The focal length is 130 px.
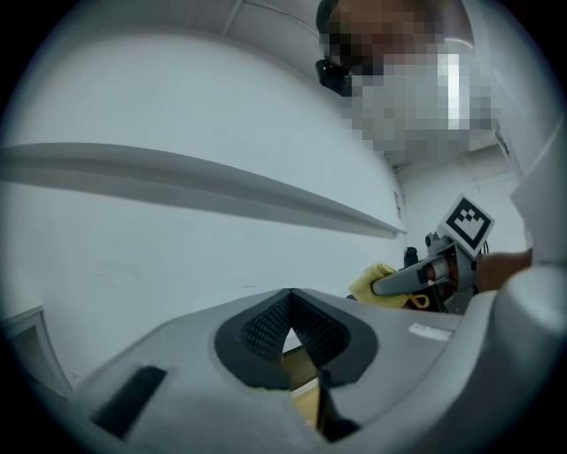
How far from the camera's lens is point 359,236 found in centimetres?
127.3

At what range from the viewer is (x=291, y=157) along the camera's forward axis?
69.8 cm

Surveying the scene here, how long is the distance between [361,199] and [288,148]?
83.5cm

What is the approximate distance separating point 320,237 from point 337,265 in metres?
0.291

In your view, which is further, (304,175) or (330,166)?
(330,166)

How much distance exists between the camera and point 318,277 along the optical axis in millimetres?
876

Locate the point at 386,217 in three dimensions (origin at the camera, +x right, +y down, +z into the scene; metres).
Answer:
(1.328, -0.115, 1.499)

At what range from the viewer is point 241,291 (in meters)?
0.589

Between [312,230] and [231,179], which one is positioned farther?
[312,230]

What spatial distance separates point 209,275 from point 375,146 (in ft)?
9.533

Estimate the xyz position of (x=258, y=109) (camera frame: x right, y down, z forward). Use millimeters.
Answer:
(-155, -683, 624)

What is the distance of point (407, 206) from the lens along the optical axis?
238.8 cm

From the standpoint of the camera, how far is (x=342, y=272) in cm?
103.2

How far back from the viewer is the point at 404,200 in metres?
2.449

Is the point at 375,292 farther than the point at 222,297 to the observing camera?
No

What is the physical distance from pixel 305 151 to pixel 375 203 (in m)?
1.049

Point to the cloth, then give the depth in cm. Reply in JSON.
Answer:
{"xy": [372, 285], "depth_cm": 16.4}

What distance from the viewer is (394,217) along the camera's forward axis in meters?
1.769
